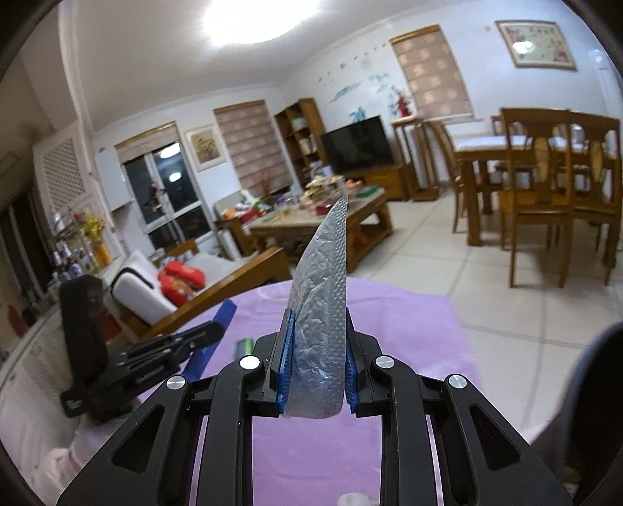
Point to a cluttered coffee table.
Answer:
[317, 220]

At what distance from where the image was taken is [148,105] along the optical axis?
2.470 metres

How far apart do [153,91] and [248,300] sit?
3.657m

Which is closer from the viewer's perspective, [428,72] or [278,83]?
[428,72]

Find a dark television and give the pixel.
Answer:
[356,146]

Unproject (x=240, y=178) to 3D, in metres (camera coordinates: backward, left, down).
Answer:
(-3.833, 1.250, -1.404)

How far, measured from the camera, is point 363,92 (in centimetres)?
303.0

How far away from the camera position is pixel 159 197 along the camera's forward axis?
3004mm

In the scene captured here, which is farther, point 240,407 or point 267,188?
point 267,188

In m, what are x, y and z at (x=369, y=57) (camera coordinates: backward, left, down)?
(-2.580, -0.831, -3.046)

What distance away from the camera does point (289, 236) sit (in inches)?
88.21

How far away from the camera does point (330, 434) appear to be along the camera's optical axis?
0.661ft

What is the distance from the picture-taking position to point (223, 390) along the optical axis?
0.214 feet

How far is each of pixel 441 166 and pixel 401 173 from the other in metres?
0.630

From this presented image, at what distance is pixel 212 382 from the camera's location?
7.3cm

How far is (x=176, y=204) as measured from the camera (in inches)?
126.84

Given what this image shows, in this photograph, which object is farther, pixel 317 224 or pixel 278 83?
pixel 278 83

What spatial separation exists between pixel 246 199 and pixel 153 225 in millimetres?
1541

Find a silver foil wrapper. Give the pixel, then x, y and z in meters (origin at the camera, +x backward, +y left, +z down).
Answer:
(321,311), at (-0.098, -0.003, 0.021)

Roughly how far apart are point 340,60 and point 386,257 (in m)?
3.333
